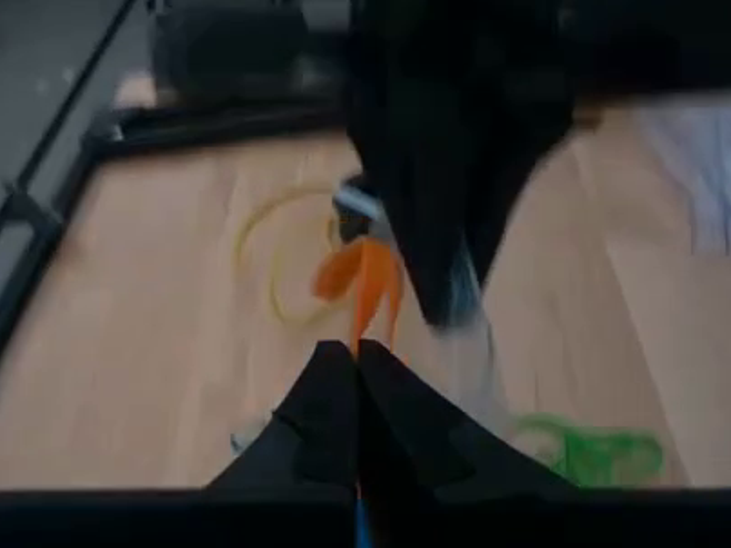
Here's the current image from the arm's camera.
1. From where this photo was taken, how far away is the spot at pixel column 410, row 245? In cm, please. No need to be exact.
The depth is 19 centimeters.
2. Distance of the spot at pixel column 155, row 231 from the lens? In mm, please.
Depth: 527 millimeters.
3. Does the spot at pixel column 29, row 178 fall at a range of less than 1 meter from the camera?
No.
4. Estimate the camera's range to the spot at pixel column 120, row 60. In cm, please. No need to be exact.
238 centimeters from the camera.
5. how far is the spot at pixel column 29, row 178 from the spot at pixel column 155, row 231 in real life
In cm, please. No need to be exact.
It comes to 169 centimeters.
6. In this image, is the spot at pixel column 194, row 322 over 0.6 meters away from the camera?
No.
